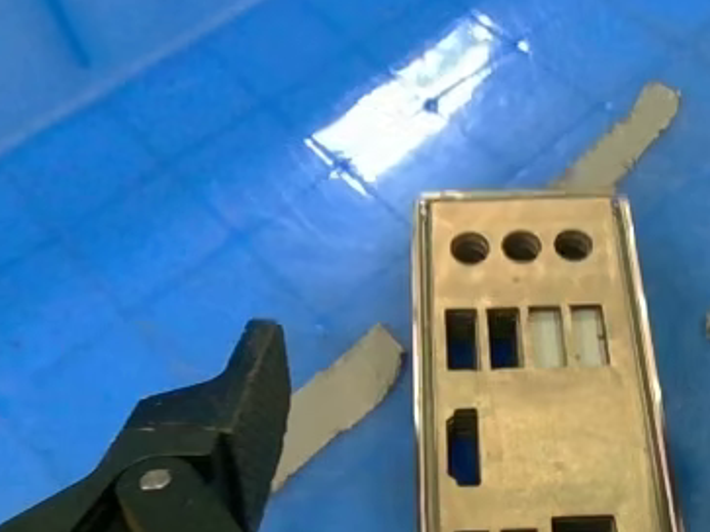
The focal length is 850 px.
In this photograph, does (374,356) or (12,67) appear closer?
(374,356)

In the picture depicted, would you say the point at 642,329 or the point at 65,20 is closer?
the point at 642,329

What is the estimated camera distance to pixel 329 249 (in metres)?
0.195

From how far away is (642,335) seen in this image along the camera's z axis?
0.160 meters

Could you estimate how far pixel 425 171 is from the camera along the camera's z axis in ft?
0.667

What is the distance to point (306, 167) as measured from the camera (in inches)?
8.18

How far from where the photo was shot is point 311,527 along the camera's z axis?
0.529 ft

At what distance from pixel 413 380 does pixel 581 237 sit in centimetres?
4.8

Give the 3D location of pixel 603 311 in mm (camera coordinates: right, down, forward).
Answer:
(49, 9, 164)

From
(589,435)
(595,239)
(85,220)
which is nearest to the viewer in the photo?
(589,435)

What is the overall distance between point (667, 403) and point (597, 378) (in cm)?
2.0

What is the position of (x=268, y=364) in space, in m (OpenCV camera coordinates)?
(-0.014, 0.017, 0.144)

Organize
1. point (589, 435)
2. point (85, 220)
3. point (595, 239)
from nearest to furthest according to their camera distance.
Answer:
point (589, 435) < point (595, 239) < point (85, 220)

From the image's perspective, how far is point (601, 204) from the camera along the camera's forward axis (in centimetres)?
17.7

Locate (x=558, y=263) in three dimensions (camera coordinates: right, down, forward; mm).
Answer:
(42, -1, 171)

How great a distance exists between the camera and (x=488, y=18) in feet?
0.747

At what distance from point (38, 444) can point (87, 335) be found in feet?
0.083

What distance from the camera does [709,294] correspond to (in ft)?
0.577

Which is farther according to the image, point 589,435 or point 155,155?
point 155,155

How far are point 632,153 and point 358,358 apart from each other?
83 mm

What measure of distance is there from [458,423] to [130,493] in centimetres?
6.8

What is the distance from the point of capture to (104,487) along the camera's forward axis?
0.114m

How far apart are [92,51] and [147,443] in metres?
0.131
